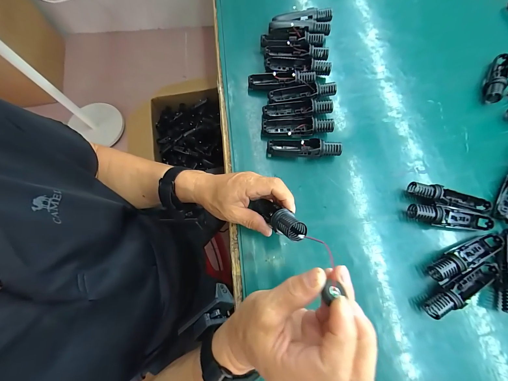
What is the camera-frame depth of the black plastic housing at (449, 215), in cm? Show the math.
Edge pixels: (406, 211), (493, 224)
Physical span across the line of sight ≈ 13.8 cm
Span in the image = √((493 - 406)² + (224 - 211)²) = 88 px
Focal length ≈ 230 px
Depth = focal length · physical span / span in the image = 230 · 13.8 / 88 = 36.1 cm
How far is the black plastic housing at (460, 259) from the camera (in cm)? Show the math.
Edge pixels: (428, 275), (501, 237)
Physical span across the line of sight ≈ 12.1 cm
Span in the image = √((501 - 428)² + (275 - 237)²) = 82 px
Depth = focal length · physical span / span in the image = 230 · 12.1 / 82 = 33.9 cm
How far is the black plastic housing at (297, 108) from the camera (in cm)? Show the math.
Edge pixels: (262, 112), (333, 105)
Physical span across the line of sight ≈ 12.9 cm
Span in the image = √((333 - 262)² + (112 - 105)²) = 71 px
Depth = focal length · physical span / span in the image = 230 · 12.9 / 71 = 41.8 cm
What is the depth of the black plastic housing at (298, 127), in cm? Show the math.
Edge pixels: (261, 129), (334, 124)
Physical span across the line of sight ≈ 12.8 cm
Span in the image = √((334 - 261)² + (129 - 124)²) = 73 px
Depth = focal length · physical span / span in the image = 230 · 12.8 / 73 = 40.3 cm
